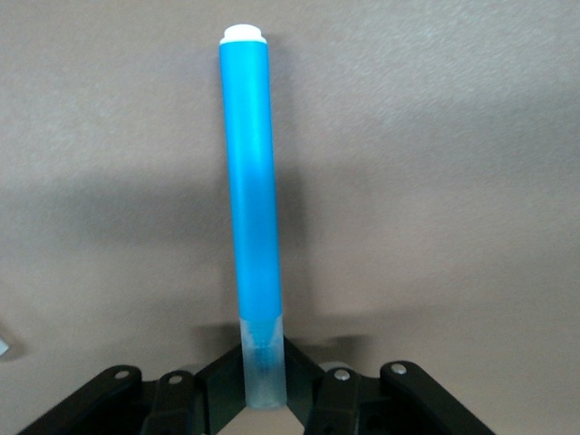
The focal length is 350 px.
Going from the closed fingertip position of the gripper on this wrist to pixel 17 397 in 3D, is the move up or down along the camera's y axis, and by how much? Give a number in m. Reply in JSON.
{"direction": "down", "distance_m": 0.023}

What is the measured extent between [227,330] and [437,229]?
95mm

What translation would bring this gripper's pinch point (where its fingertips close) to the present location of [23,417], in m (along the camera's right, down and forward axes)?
(-0.116, 0.034, 0.001)

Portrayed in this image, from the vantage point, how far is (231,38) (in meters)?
0.106

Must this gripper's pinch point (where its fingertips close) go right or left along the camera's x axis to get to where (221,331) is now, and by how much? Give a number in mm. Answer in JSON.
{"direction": "left", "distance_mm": 19}

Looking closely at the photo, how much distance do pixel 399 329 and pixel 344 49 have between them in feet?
0.365

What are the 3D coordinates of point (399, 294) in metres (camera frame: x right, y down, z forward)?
(0.043, 0.031, 0.142)

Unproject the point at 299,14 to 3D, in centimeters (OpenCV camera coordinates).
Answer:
(0.3, -7.0, 11.9)

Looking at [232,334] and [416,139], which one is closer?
[416,139]

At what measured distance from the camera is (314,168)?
0.431 feet

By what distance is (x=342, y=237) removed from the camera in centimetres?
13.7

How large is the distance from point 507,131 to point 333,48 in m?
0.069

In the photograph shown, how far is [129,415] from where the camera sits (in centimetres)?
9.8

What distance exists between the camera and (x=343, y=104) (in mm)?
126

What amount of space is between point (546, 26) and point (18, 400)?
0.867 feet

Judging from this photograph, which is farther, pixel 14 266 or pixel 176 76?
pixel 14 266

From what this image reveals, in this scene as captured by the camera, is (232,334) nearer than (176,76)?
No

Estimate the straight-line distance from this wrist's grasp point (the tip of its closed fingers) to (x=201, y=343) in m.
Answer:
0.031

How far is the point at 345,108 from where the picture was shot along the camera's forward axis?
0.126 m

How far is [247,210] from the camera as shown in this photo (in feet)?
0.371

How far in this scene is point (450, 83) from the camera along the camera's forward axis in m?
0.123

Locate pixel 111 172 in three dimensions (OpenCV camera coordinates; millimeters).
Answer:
(-70, -18, 135)

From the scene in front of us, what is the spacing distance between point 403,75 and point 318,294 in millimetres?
89

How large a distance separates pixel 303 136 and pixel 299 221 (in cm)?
3.2

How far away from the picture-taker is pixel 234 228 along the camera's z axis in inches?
4.62
